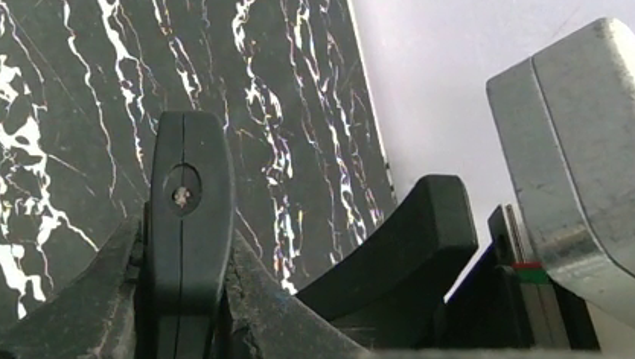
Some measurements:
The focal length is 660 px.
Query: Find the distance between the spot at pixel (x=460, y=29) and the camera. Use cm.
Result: 79
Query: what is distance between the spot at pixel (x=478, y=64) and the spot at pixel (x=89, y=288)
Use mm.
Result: 743
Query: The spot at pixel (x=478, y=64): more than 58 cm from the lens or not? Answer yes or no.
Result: Yes.
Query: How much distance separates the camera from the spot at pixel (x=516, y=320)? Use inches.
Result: 6
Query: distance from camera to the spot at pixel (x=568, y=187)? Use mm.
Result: 109
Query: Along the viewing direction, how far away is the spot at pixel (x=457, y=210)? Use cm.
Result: 17
